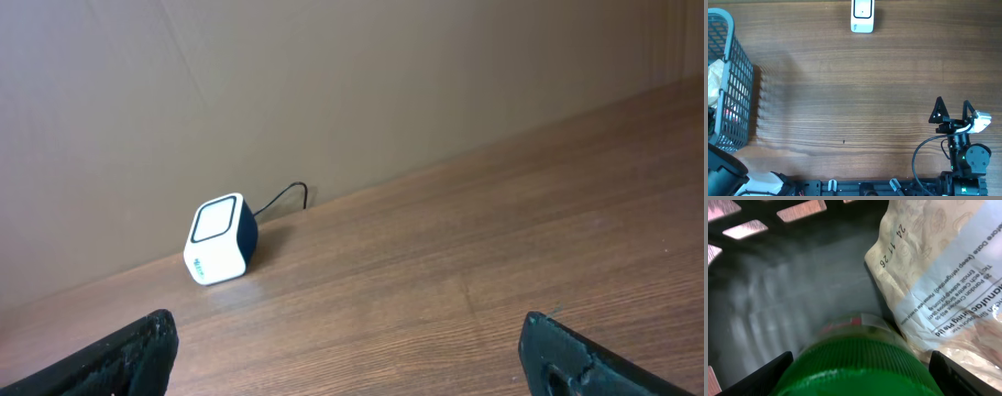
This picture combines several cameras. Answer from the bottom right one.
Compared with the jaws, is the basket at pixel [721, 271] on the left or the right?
Going by the photo, left.
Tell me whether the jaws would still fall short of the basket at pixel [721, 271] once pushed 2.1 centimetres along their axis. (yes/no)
Yes
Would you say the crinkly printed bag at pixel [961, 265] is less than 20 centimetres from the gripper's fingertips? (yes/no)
Yes
